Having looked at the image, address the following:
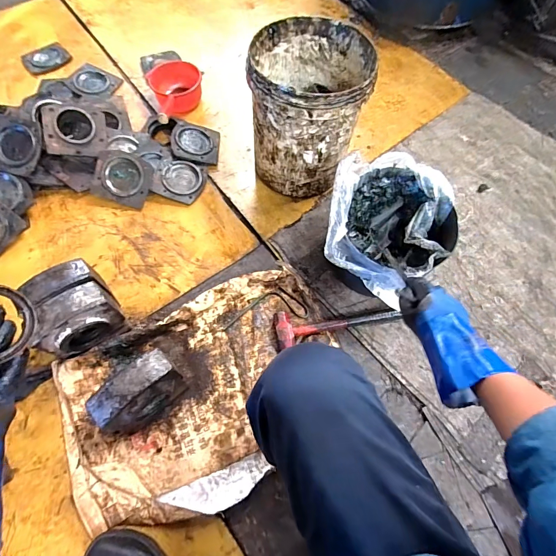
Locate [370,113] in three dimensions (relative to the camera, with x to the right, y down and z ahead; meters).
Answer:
(0.312, -0.553, 1.120)

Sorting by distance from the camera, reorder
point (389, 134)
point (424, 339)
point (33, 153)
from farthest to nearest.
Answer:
point (389, 134)
point (33, 153)
point (424, 339)

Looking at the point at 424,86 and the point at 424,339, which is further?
the point at 424,86

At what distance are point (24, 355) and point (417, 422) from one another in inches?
28.38

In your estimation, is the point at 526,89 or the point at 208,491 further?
the point at 526,89

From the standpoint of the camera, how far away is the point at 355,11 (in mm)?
1381

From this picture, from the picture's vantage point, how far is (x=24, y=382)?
740 mm

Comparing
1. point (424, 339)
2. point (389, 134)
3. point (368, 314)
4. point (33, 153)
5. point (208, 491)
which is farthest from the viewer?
point (389, 134)

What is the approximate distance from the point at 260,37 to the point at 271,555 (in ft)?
3.665

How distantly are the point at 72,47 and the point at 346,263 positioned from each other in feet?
4.410

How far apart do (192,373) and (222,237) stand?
365mm

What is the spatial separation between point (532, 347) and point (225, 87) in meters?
1.196

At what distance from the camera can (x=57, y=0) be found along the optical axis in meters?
1.406

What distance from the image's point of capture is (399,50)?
125.2 centimetres

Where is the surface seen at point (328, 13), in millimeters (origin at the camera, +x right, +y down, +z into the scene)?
(212, -1102, 1388)

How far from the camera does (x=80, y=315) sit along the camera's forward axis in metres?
0.650

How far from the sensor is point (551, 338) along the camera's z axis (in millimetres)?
778

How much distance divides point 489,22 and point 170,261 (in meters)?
1.489

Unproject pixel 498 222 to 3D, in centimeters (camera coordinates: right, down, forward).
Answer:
(60.0, -15.1, 90.7)

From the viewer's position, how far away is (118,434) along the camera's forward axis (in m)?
0.697

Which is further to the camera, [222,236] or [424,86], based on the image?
[424,86]

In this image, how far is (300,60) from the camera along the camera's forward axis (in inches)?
35.45

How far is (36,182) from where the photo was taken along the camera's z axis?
36.36 inches
